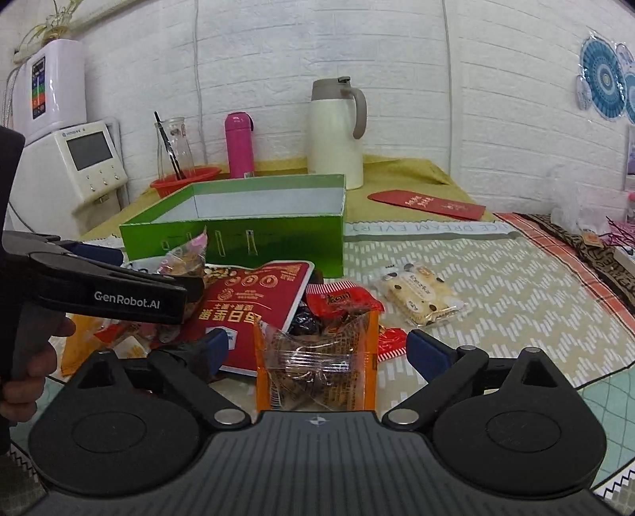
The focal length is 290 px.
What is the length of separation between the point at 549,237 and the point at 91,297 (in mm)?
799

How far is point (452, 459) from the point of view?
1.59 inches

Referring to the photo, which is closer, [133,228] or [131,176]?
[133,228]

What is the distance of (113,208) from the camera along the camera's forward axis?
755 mm

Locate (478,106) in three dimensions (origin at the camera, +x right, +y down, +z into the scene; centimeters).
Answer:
(43.5, -41.2, 64.7)

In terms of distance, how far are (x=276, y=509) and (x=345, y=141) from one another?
65.0 cm

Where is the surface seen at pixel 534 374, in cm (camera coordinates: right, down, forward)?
(6.8, 3.7, 6.9)

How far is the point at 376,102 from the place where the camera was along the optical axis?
672 millimetres

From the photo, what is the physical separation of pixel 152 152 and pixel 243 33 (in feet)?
1.414

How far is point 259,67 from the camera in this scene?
2.094 ft

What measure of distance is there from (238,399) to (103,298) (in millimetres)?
111

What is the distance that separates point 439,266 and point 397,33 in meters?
0.646

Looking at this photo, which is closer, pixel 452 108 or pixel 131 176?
pixel 452 108

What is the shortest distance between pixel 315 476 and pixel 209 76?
85.2cm

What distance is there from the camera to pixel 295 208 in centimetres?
49.6

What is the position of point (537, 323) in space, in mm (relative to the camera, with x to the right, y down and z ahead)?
(201, 61, 213)

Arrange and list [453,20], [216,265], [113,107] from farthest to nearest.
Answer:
[113,107] > [453,20] > [216,265]

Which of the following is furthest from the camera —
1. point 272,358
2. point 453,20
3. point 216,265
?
point 453,20

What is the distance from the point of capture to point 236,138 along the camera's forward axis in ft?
2.114

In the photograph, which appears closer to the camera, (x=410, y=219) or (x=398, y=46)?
(x=410, y=219)

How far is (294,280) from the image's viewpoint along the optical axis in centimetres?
24.2

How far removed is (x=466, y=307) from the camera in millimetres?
249

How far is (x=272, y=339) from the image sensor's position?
0.544 ft
